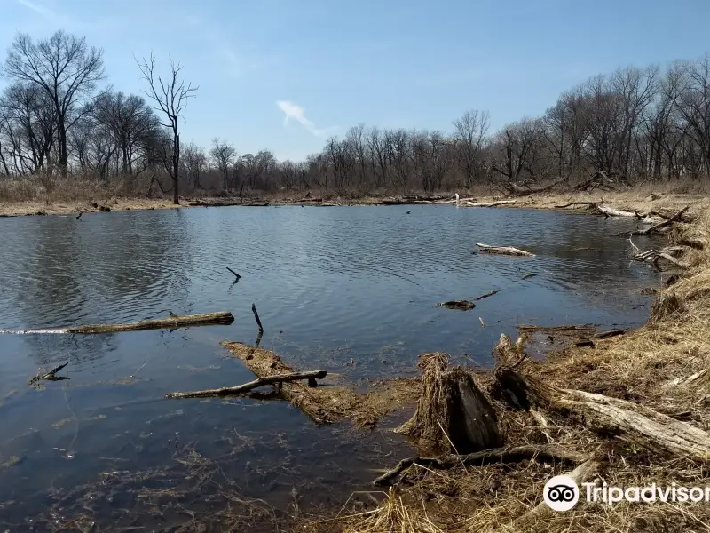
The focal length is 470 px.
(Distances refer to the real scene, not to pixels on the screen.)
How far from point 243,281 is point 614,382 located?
10.7 m

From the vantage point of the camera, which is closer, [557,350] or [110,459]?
[110,459]

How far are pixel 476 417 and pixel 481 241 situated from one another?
19842 millimetres

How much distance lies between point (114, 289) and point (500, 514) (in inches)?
486

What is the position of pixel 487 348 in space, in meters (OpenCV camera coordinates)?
(2.41, 1.49, 8.63)

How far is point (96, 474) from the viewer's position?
4.83 meters

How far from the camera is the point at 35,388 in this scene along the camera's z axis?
6861 mm

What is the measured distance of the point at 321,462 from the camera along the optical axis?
5.06m

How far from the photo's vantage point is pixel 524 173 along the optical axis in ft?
254

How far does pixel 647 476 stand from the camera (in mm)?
3638

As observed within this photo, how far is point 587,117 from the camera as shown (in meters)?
67.7

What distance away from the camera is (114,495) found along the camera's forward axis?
14.8ft

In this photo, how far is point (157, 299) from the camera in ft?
39.4

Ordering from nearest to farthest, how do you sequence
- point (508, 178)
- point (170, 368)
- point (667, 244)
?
point (170, 368), point (667, 244), point (508, 178)

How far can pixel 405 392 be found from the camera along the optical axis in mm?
6738

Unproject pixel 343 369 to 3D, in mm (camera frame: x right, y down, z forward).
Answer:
(-199, 1680, 7716)

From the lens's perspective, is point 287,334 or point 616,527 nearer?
point 616,527

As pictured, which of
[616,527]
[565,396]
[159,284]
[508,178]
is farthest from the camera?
[508,178]

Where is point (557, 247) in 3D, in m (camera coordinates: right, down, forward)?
(9.13, -0.86, 21.47)

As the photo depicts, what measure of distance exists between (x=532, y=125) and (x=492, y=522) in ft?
275

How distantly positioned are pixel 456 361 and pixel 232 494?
4.55 meters

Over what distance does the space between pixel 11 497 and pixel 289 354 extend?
4.49 m
